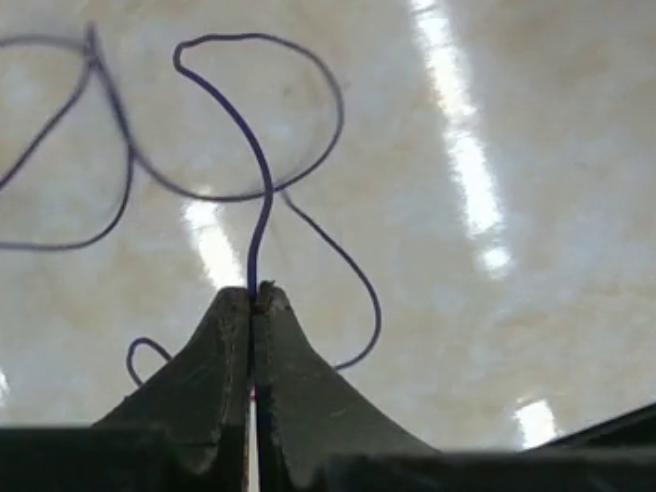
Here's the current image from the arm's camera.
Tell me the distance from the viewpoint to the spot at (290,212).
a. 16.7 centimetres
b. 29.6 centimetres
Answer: b
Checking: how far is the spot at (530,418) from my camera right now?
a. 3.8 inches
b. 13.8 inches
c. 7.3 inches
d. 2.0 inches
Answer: b
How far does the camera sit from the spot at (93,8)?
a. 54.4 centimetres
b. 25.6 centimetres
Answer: b
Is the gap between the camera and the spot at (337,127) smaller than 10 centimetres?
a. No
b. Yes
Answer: a
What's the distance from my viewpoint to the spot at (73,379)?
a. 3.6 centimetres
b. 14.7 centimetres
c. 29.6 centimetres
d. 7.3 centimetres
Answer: c
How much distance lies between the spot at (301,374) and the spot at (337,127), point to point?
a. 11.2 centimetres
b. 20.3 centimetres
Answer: b
